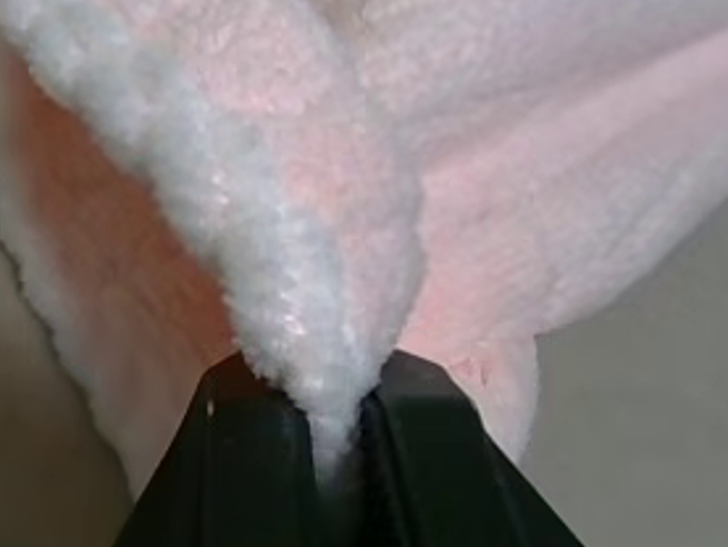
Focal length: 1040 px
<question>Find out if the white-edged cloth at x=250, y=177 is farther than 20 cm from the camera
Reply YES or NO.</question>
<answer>NO</answer>
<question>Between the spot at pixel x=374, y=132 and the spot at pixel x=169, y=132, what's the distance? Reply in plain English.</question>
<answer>Looks like 1.9 cm.</answer>
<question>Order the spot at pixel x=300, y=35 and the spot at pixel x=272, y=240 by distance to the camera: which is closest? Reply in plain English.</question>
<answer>The spot at pixel x=272, y=240, by the look of it.</answer>
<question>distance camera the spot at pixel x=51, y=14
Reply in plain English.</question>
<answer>Its depth is about 10.7 cm.</answer>
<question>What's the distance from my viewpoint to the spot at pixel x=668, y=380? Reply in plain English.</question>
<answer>It's about 21.6 cm away.</answer>
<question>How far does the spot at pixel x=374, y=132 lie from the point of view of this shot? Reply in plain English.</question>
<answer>Depth: 9.8 cm.</answer>
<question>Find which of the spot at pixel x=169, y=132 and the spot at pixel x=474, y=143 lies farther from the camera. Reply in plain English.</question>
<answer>The spot at pixel x=474, y=143 is deeper.</answer>
